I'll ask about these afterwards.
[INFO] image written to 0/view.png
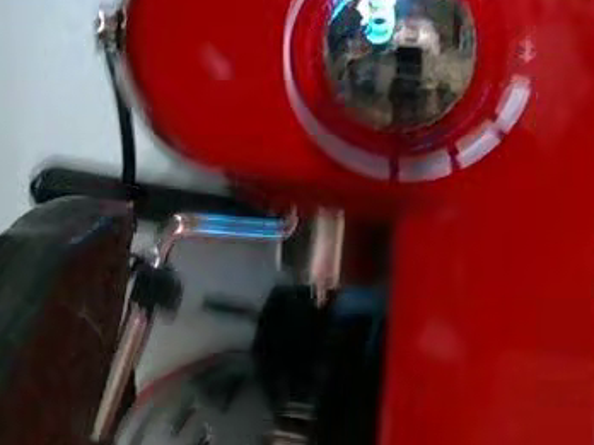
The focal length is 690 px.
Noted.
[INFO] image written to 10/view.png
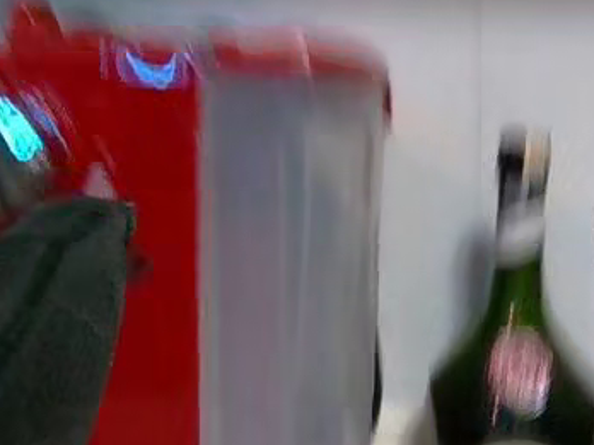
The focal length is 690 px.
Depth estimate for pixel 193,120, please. approximately 27.5 centimeters
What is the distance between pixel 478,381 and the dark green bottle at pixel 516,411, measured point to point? approximately 2.7 centimeters
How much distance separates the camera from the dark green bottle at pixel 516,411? approximately 40.8 centimeters
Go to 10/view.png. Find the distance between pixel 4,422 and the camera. approximately 6.4 centimeters
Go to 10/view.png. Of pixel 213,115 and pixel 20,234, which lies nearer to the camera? pixel 20,234
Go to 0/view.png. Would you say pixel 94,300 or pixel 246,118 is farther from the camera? pixel 246,118
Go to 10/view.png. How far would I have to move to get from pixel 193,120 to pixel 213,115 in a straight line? approximately 0.9 centimeters
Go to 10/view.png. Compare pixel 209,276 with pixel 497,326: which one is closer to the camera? pixel 209,276
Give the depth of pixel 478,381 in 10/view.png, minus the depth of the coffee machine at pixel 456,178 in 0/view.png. 21.0 centimeters
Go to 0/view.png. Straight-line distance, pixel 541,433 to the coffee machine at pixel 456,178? approximately 8.8 centimeters
